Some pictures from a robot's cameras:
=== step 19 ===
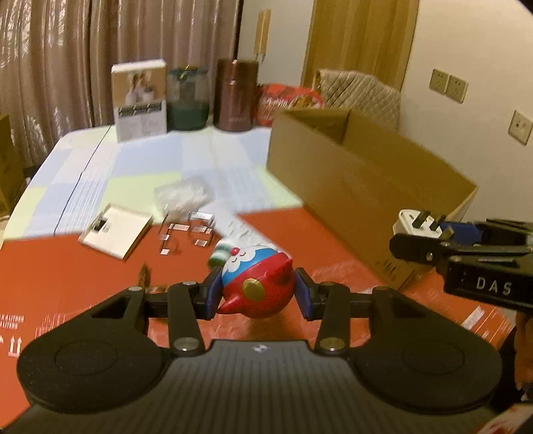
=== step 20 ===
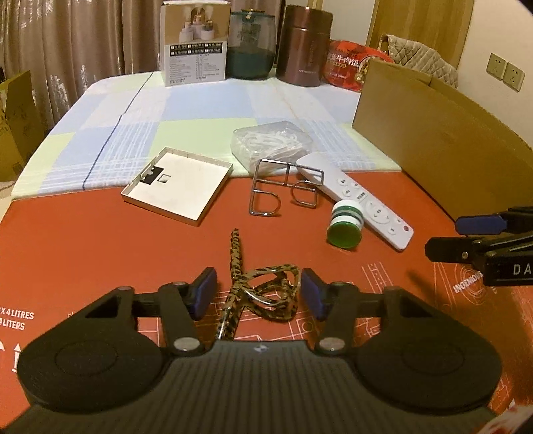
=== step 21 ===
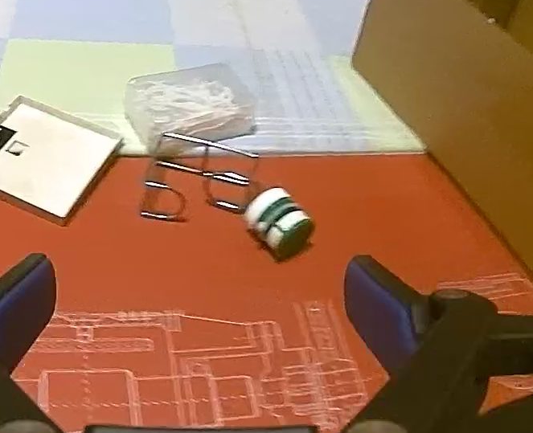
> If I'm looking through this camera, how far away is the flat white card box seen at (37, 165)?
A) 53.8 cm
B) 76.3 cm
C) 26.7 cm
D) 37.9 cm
D
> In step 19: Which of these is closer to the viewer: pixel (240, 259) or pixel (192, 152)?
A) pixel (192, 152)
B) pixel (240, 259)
B
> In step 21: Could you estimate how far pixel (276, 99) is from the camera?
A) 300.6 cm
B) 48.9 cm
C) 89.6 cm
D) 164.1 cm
B
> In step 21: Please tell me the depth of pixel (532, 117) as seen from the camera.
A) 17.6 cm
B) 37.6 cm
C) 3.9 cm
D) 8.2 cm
B
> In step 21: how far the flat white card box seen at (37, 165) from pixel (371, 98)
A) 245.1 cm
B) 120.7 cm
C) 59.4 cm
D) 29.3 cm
D
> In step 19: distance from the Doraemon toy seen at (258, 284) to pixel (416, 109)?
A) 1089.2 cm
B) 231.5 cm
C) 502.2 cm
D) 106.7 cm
D
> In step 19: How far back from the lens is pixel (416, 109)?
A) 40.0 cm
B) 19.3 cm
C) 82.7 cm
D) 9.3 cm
C
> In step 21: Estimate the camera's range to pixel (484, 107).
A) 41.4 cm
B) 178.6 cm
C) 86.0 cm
A
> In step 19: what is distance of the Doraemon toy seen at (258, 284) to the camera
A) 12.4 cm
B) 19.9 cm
A
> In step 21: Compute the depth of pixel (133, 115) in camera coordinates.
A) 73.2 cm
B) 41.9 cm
B
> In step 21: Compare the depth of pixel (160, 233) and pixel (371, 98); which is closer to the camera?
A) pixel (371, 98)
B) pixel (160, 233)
B
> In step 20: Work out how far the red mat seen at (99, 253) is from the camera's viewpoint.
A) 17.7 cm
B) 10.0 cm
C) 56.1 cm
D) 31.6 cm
A
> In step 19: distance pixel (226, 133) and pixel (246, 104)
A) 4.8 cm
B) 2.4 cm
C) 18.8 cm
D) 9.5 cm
D
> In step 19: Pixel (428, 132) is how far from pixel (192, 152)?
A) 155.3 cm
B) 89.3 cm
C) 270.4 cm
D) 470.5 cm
B
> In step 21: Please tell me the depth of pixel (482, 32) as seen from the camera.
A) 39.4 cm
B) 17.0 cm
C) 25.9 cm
A
